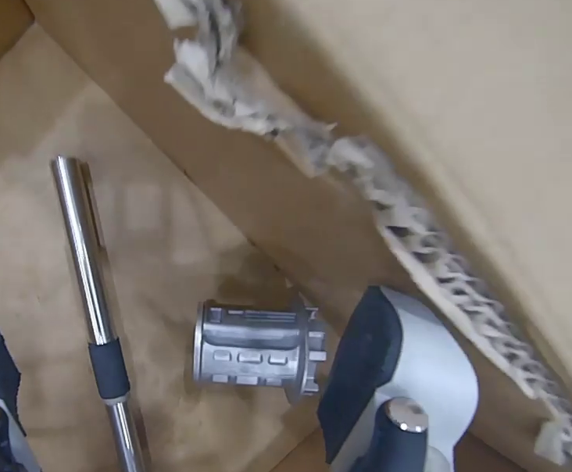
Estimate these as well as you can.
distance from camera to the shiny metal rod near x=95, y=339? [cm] ~19.2 cm
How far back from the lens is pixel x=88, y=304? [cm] ~19.0 cm
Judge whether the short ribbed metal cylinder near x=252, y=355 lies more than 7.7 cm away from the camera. yes
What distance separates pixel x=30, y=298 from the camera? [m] ~0.198 m
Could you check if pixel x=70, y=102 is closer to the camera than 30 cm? yes
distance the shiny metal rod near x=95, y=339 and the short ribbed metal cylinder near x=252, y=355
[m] ~0.089 m
